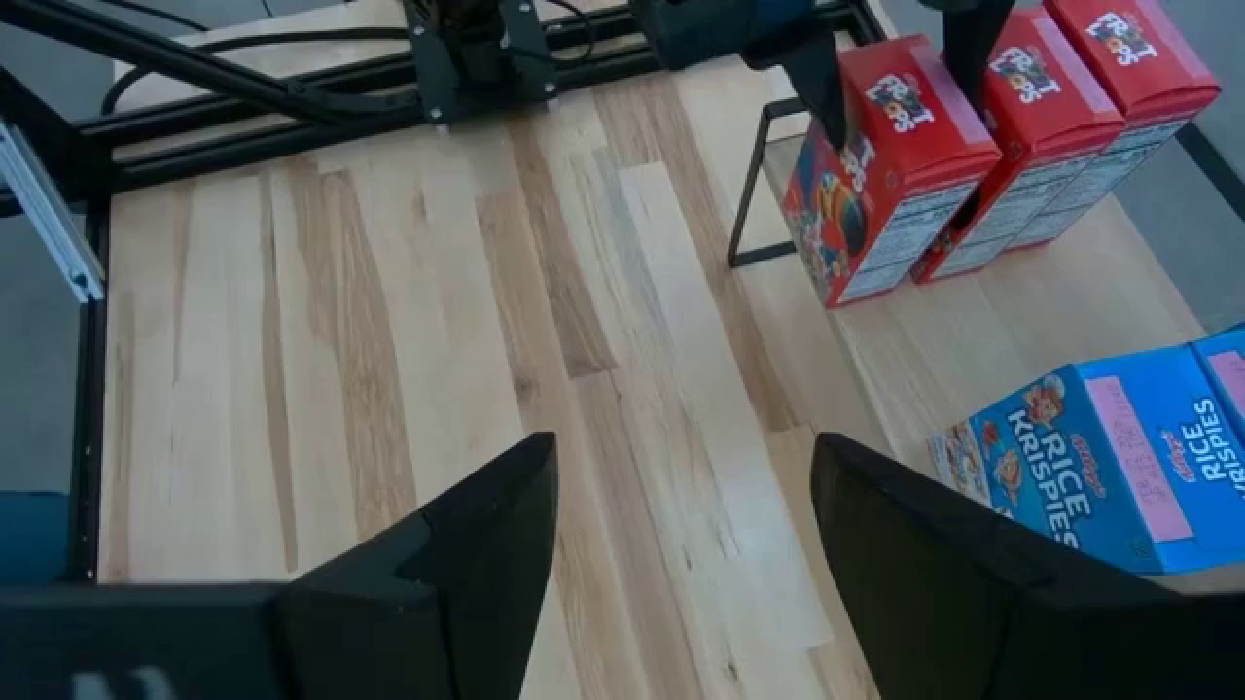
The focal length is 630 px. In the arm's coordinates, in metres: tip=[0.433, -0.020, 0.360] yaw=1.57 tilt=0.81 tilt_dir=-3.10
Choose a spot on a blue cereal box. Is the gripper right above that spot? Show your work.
Blue cereal box: pixel (1100, 455)
Going straight down, the gripper lands at: (666, 608)
Offset right in the image ≈ 0.145 m
Offset up in the image ≈ 0.030 m
Image right, in the arm's axes = (cos(yaw), sin(yaw)) = (cos(1.57), sin(1.57)) = (0.001, 1.000)
Image up, in the arm's axes = (-sin(yaw), cos(yaw)) = (-1.000, 0.001)
Move = offset right × image right + offset up × image up = 0.145 × (0.001, 1.000) + 0.030 × (-1.000, 0.001) = (-0.030, 0.145) m
Target = tip + move = (0.433, -0.020) + (-0.030, 0.145) = (0.403, 0.125) m
Length of the move = √((-0.030)² + 0.145²) = 0.148 m
Lined up (within 0.02 m)? 0.148 ≥ 0.02, so no
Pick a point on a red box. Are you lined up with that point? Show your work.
Red box: pixel (1156, 78)
Going straight down, the gripper lands at: (666, 608)
Offset right in the image ≈ 0.208 m
Offset up in the image ≈ 0.188 m
Image right, in the arm's axes = (cos(yaw), sin(yaw)) = (cos(1.57), sin(1.57)) = (0.001, 1.000)
Image up, in the arm's axes = (-sin(yaw), cos(yaw)) = (-1.000, 0.001)
Move = offset right × image right + offset up × image up = 0.208 × (0.001, 1.000) + 0.188 × (-1.000, 0.001) = (-0.188, 0.208) m
Target = tip + move = (0.433, -0.020) + (-0.188, 0.208) = (0.245, 0.188) m
Length of the move = √((-0.188)² + 0.208²) = 0.280 m
Lined up (within 0.02 m)? 0.280 ≥ 0.02, so no
